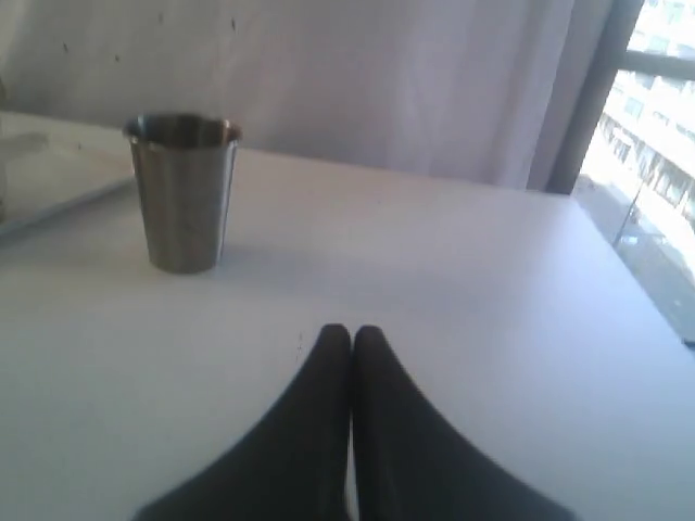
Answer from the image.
Find the steel tumbler. Give the pixel, then the depth in cm.
(182, 192), 41 cm

How far away does point (274, 262) sit from the point where this was shot? No need to be exact.
51 cm

how far is point (542, 479) from point (188, 441) in real life
No need to be exact.
21 cm

